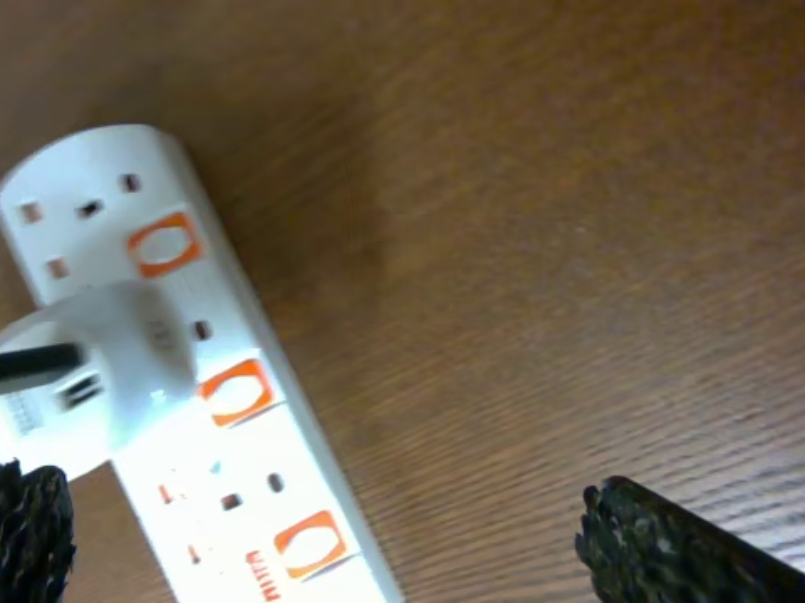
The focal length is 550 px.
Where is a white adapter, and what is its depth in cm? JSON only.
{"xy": [180, 404], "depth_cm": 16.4}
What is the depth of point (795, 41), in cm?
15.5
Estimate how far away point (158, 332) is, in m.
0.157
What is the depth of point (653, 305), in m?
0.168
